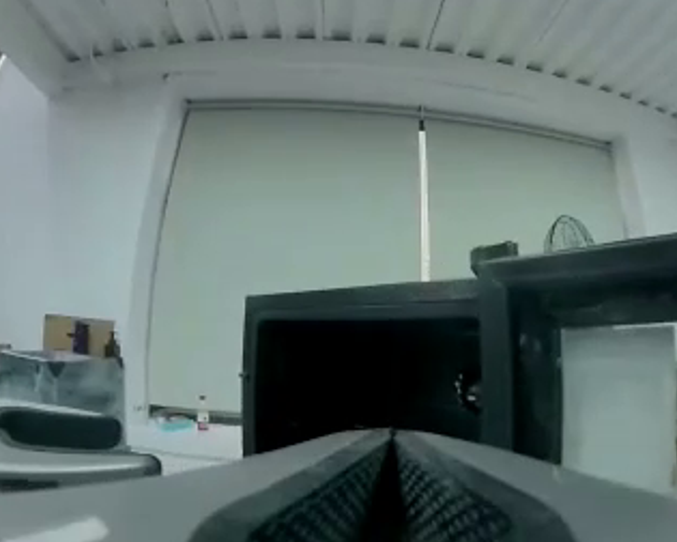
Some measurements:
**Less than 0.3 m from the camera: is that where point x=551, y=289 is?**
yes

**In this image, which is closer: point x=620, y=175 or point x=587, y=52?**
point x=587, y=52

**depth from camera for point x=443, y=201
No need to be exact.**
~2.1 m

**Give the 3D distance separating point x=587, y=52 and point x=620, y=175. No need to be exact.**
~1.1 m

